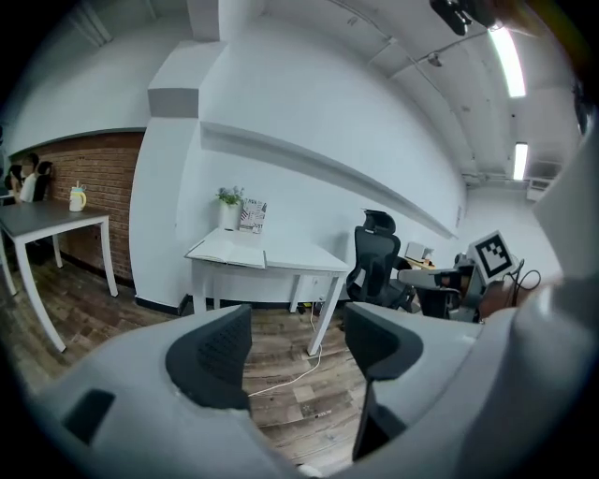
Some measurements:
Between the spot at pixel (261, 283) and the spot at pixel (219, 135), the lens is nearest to the spot at pixel (219, 135).
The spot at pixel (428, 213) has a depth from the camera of 1749 mm.
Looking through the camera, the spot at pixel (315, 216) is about 1274 mm away.
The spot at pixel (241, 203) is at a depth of 1021 mm.
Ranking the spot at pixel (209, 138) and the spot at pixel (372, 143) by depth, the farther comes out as the spot at pixel (372, 143).
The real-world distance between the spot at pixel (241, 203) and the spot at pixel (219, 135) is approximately 579 mm.
